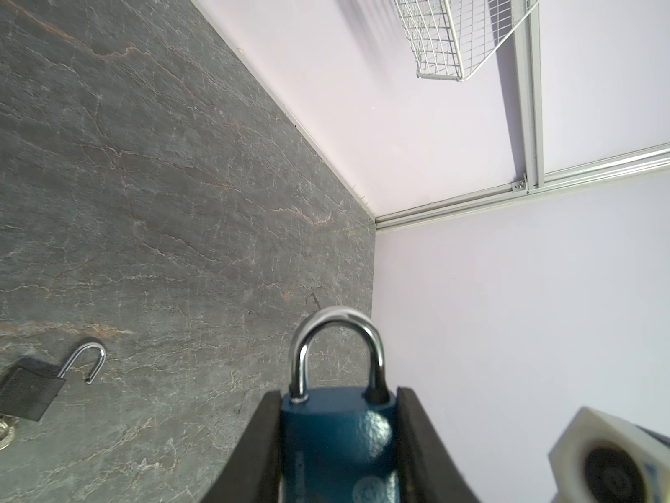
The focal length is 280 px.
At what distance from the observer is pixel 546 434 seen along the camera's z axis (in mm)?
510

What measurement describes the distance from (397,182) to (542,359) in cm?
46.7

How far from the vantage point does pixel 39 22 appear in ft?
0.81

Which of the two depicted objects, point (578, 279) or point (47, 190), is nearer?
point (47, 190)

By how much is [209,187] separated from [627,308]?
28.78 inches

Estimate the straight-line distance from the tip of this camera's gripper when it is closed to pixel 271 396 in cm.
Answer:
2.1

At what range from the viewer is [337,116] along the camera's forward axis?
0.57 meters

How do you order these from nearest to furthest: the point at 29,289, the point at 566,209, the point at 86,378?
the point at 29,289 < the point at 86,378 < the point at 566,209

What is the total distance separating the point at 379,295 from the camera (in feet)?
2.44

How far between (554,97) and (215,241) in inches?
23.44

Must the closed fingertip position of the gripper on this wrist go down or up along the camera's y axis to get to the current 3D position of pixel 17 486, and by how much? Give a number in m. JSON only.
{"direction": "down", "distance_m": 0.108}

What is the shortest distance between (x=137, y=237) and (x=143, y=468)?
20.7 cm

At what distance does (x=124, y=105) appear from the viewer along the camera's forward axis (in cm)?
29.5

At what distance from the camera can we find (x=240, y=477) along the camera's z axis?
0.06 m

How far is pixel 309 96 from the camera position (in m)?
0.54

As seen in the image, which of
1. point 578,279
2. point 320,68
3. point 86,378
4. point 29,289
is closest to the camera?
point 29,289

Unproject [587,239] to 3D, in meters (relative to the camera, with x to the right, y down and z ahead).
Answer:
(0.518, -0.024, 0.583)

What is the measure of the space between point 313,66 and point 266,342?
438 mm

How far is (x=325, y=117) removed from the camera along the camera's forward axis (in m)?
0.57

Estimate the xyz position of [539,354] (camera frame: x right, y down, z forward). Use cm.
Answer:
(39.9, 18.7, 55.6)

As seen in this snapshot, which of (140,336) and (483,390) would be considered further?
(483,390)

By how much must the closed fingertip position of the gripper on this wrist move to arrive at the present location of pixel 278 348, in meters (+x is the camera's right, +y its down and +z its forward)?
(-0.084, 0.088, 0.333)

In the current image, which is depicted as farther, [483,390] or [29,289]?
[483,390]

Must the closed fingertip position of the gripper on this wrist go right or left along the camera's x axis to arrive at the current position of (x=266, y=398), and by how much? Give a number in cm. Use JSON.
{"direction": "left", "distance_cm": 1.9}

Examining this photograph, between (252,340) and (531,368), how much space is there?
530 mm

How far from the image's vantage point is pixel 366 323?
90 mm

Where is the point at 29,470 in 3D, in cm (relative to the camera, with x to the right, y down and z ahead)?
(-22.6, 15.0, 20.8)
